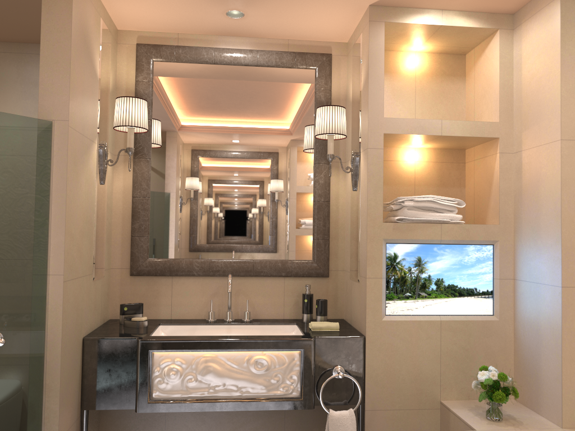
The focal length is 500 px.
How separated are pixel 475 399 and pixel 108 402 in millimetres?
1766

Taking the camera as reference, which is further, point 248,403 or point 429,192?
point 429,192

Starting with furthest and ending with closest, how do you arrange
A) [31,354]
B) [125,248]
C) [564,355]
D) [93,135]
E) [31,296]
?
[31,296] > [31,354] > [125,248] > [93,135] > [564,355]

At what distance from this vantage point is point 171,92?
284 cm

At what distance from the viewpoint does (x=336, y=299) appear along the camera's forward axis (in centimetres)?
292

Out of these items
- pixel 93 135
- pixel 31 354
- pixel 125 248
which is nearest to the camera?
pixel 93 135

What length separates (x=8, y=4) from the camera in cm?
255

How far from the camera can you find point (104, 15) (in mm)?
2551

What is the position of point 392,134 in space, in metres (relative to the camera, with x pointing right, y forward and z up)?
(0.52, 2.50, 0.41)

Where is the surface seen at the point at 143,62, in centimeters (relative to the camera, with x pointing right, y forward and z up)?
(-81, 281, 86)

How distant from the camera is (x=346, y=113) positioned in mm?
2959

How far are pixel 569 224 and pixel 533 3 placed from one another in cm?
109

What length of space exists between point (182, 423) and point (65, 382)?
81cm

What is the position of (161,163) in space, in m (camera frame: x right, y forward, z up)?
(-0.71, 2.82, 0.30)

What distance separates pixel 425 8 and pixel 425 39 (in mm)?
212

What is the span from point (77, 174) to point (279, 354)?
4.04 feet

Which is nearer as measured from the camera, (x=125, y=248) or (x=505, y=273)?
(x=505, y=273)

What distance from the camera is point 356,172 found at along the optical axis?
2.67 metres

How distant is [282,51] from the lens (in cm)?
291

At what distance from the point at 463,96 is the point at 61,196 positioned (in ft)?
7.33

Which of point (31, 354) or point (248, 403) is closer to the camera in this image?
point (248, 403)

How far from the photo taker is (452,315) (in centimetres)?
249

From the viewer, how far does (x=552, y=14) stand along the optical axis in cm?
224
